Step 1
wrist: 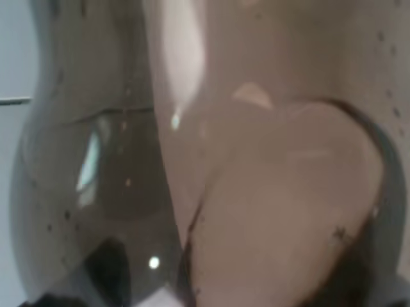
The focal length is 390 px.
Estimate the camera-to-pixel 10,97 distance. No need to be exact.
~42 centimeters
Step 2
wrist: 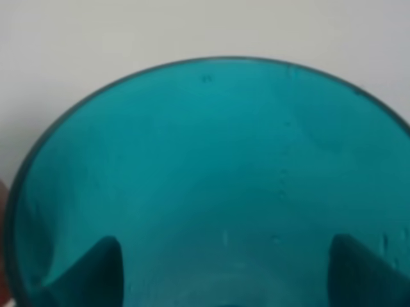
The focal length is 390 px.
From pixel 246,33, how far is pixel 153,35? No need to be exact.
~8 centimeters
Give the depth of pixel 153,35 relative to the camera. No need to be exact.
~35 centimeters
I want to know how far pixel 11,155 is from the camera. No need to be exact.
~25 centimeters
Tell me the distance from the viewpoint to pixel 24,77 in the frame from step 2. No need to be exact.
~33 centimeters
